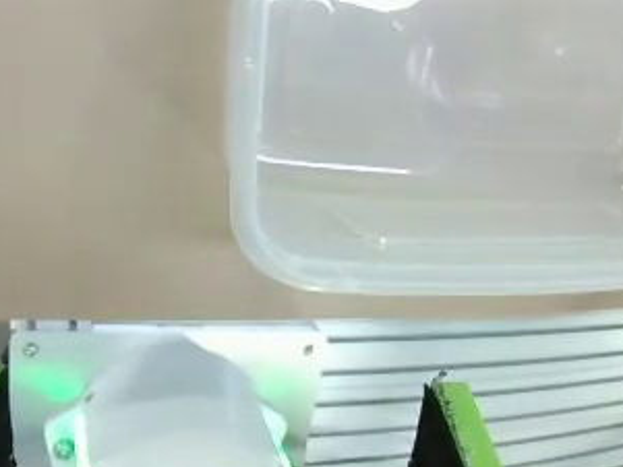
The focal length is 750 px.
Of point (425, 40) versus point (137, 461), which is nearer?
point (425, 40)

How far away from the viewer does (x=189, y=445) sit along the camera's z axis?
18.17 inches

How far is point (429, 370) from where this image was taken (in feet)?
2.130

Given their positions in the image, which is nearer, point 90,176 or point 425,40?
point 90,176

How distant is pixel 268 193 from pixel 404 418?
343mm

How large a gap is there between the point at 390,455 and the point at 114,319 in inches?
14.43

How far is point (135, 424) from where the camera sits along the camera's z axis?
1.584ft

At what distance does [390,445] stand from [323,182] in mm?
345

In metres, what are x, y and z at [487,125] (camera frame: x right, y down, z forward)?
(0.103, -0.061, 0.424)

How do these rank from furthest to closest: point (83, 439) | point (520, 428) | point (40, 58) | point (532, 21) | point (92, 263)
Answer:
point (520, 428)
point (83, 439)
point (532, 21)
point (92, 263)
point (40, 58)

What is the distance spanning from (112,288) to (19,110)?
10.4cm

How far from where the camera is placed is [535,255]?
36.4cm

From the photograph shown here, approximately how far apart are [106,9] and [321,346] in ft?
1.128

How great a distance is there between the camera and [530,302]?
47.6 centimetres

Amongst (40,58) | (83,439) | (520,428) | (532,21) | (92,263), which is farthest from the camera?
(520,428)

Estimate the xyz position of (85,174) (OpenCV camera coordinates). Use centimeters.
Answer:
(-11.0, -2.9, 35.4)

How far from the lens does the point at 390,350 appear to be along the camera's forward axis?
0.626 metres

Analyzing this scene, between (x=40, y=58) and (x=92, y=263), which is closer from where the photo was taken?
(x=40, y=58)

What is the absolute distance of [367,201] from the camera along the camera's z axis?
0.410m

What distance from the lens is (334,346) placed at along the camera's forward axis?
0.602m

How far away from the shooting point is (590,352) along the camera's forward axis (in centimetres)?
71.9

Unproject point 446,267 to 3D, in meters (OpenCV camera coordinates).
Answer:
(0.060, 0.015, 0.331)

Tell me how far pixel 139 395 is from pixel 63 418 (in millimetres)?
64
